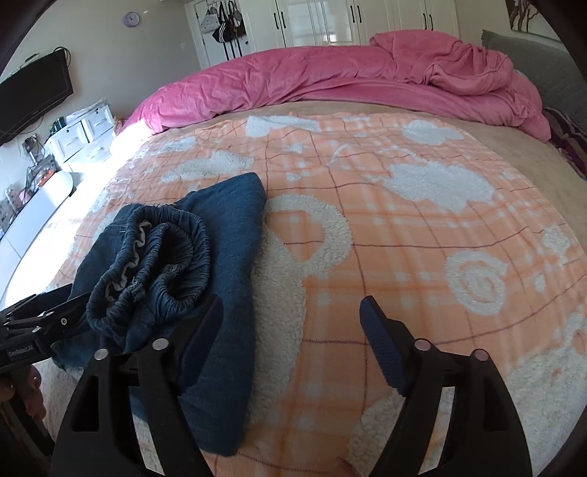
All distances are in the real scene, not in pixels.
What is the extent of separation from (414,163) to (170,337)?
0.301 meters

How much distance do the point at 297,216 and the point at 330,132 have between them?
206mm

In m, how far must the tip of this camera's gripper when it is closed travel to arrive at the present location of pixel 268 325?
0.026

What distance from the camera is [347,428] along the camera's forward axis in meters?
0.084

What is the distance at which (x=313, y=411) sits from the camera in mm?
95

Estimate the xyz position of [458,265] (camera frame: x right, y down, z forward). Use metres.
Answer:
(0.132, 0.019, 0.142)

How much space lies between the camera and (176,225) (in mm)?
153

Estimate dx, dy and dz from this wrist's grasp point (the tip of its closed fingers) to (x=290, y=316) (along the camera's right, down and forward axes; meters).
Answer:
(-0.002, 0.012, 0.012)

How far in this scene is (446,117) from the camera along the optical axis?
426 millimetres

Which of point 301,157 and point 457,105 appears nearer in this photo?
point 301,157

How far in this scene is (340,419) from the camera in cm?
8.9

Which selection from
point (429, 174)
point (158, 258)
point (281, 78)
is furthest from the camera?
point (281, 78)

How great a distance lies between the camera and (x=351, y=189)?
0.731 ft

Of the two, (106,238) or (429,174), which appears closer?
(106,238)

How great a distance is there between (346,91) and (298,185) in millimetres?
470

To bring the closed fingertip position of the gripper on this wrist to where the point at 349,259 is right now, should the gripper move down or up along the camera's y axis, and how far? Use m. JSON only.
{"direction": "up", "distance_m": 0.023}

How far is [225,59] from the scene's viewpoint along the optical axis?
89.39 inches

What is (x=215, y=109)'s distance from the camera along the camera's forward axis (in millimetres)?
618

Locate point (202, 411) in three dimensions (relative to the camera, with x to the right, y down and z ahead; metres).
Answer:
(-0.046, 0.087, 0.084)

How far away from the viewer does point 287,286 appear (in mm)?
158

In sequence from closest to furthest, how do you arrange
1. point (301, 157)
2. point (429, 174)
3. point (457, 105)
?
1. point (429, 174)
2. point (301, 157)
3. point (457, 105)

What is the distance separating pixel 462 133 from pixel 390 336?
46.4cm

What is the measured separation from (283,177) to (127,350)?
234 millimetres

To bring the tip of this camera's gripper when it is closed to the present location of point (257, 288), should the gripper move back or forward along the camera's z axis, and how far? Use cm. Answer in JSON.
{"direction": "forward", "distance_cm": 3.1}

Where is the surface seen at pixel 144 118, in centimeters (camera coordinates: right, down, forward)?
(-57.0, -47.9, 64.0)

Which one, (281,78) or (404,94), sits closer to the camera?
(404,94)

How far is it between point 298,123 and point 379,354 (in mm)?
377
